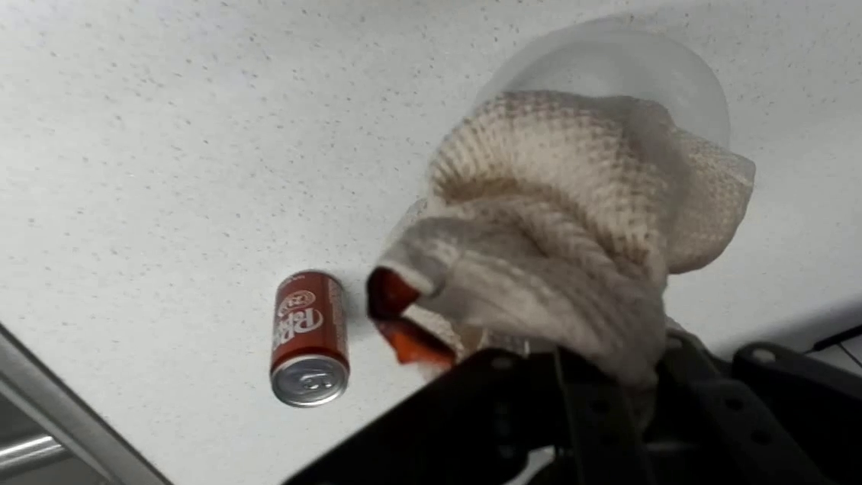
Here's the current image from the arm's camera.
I'm curious how wide the Dr Pepper can @ (x=309, y=337) is. Tell me briefly.
Roughly 2.1 in.
How far does the camera sit from the Dr Pepper can @ (x=309, y=337)? Tell me briefly.
It's roughly 15.9 in from the lens.
